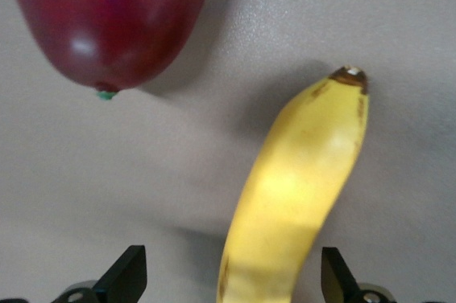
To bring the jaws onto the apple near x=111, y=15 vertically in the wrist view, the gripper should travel 11 cm up.
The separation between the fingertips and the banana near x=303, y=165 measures 8 cm.
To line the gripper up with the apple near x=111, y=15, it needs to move 3 cm to the left.
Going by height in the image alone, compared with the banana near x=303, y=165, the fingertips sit lower.
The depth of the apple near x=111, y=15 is 10 cm.
